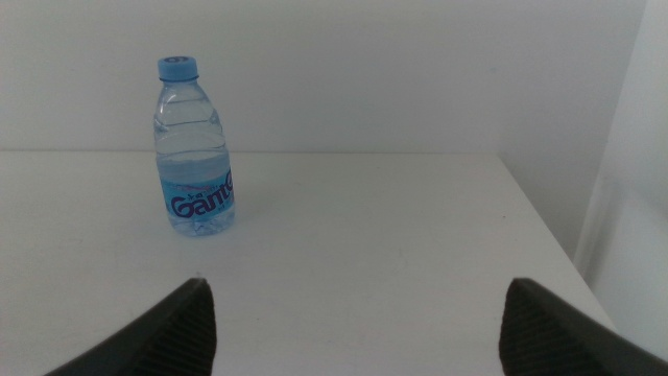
[INFO] distance, fingertips to the bottle: 0.34 m
